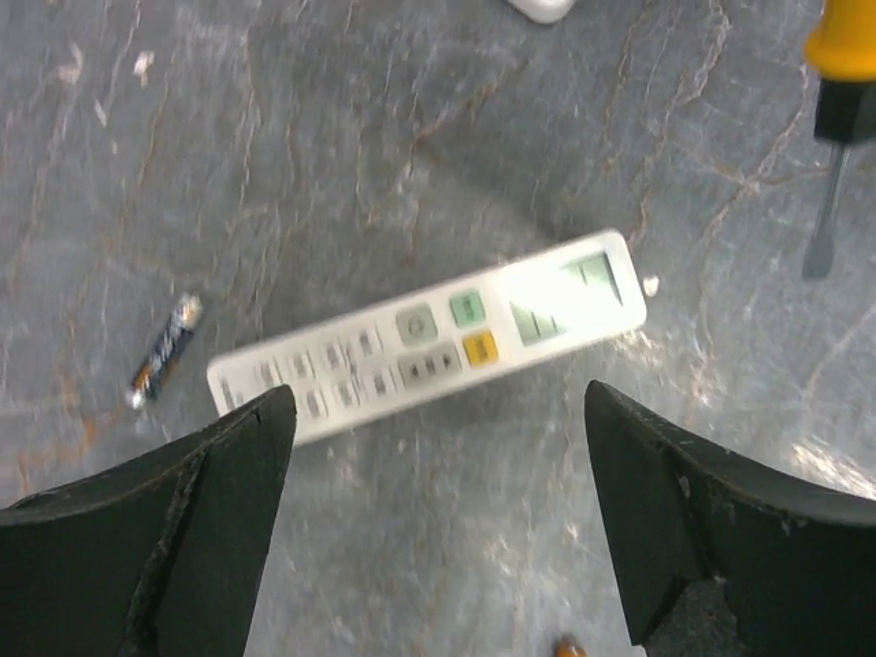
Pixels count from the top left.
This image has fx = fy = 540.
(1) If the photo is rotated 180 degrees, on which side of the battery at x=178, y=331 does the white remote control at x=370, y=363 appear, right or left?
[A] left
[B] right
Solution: [A] left
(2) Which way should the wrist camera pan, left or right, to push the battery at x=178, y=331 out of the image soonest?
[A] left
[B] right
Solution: [B] right
